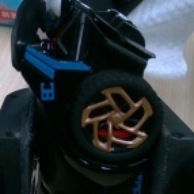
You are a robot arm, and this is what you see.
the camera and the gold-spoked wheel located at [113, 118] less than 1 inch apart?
No.
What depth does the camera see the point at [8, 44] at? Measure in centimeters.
29.1 centimeters.
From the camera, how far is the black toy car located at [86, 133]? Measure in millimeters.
77 millimeters.
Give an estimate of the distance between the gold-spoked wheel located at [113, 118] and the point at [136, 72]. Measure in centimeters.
1.5 centimeters.
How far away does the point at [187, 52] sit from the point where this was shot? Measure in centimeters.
29.6 centimeters.
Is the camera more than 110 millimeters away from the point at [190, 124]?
Yes.
